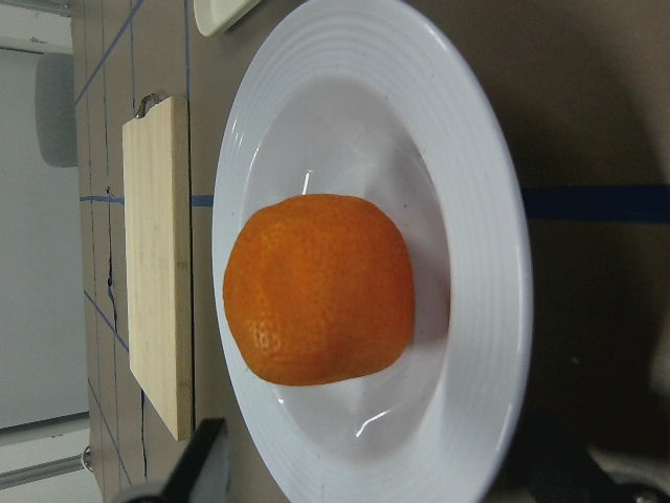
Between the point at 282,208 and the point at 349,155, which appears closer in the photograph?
the point at 282,208

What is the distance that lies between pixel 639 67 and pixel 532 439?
10.4 cm

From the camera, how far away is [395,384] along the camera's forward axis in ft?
0.668

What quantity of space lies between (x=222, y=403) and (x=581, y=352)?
326 millimetres

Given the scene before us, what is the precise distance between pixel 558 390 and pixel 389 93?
0.358 feet

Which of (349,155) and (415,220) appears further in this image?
(349,155)

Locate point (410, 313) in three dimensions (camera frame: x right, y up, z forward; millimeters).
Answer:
(27, -23, 180)

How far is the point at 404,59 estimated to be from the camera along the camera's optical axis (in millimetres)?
154

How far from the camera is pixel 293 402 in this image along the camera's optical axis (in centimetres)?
24.7

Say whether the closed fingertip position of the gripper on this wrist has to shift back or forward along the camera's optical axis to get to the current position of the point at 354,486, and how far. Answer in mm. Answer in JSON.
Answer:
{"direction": "forward", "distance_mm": 37}

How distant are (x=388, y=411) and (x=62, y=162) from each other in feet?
6.319

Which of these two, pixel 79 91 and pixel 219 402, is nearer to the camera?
pixel 219 402

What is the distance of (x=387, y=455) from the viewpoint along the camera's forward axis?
0.184 metres

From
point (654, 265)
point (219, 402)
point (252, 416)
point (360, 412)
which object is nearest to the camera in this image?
point (654, 265)

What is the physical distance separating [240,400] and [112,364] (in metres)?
0.732

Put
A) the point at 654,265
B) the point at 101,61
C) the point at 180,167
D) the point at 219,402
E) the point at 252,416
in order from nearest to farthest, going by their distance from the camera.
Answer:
the point at 654,265 < the point at 252,416 < the point at 219,402 < the point at 180,167 < the point at 101,61

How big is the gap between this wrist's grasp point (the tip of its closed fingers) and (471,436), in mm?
35

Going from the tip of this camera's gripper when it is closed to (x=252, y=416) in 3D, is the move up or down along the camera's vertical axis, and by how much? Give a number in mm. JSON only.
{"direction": "down", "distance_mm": 33}

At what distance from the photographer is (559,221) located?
145 millimetres

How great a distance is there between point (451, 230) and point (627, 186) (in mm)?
47

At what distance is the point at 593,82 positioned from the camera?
0.443 ft

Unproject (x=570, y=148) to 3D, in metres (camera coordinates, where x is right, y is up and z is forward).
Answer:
(0.068, 0.030, 0.142)

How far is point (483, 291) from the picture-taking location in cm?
13.1

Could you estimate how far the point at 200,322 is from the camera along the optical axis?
446 millimetres

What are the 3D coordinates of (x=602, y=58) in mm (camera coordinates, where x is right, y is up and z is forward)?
(73, 53, 133)

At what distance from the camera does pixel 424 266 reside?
0.196 metres

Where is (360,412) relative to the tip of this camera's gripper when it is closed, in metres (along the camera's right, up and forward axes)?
(-0.001, -0.013, 0.055)
